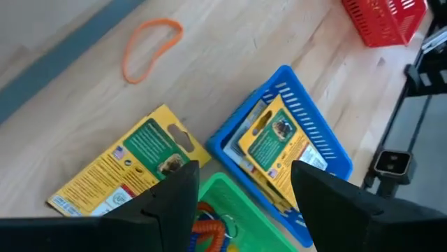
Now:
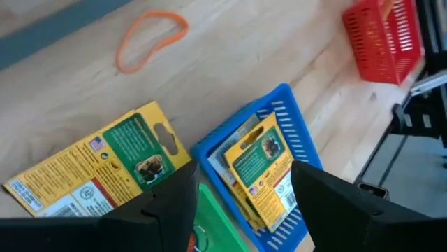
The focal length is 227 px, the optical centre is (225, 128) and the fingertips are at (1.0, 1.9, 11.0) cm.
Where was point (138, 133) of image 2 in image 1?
[154, 136]
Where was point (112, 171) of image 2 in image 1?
[138, 176]
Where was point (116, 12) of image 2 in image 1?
[114, 31]
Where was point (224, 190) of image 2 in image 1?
[244, 177]
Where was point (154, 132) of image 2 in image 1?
[168, 133]
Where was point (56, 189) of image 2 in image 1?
[91, 199]
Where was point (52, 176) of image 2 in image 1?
[86, 188]
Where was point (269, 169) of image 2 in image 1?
[285, 150]
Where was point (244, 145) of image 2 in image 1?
[255, 132]
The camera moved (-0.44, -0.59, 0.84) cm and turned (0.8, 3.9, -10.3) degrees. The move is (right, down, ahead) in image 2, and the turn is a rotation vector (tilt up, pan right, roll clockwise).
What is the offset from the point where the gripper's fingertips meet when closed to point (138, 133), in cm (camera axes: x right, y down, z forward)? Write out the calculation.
Match in image 1: (154, 136)
Lens distortion: small
Corrected for the turn = (154, 136) rotated by (-0.8, -3.9, 10.3) degrees = (136, 125)
Disparity in y = 125 - 133 = -8 px, too small to triangulate
Estimated depth ≈ 18.7 cm
Right of the camera = (x - centre x) · depth / focal length = (138 - 225) · 18.7 / 227 = -7.2 cm
Down from the camera = (y - centre y) · depth / focal length = (133 - 128) · 18.7 / 227 = 0.4 cm
Offset = (right, down, depth) - fingertips = (-7.2, 0.4, 18.7) - (1.0, 1.9, 11.0) = (-8.2, -1.5, 7.7) cm
Between the fingers? no
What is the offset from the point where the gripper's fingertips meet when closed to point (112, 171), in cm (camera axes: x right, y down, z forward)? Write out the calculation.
Match in image 1: (138, 176)
Lens distortion: small
Corrected for the turn = (138, 176) rotated by (-0.8, -3.9, 10.3) degrees = (112, 163)
Disparity in y = 163 - 171 = -8 px, too small to triangulate
Estimated depth ≈ 17.8 cm
Right of the camera = (x - centre x) · depth / focal length = (112 - 225) · 17.8 / 227 = -8.9 cm
Down from the camera = (y - centre y) · depth / focal length = (171 - 128) · 17.8 / 227 = 3.4 cm
Offset = (right, down, depth) - fingertips = (-8.9, 3.4, 17.8) - (1.0, 1.9, 11.0) = (-9.9, 1.5, 6.8) cm
Between the fingers? no
